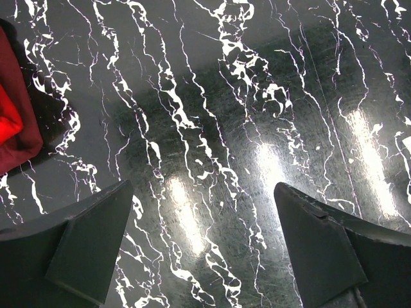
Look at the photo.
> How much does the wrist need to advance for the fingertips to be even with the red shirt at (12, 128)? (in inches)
5.7in
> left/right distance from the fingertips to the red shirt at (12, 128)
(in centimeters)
24.4cm left
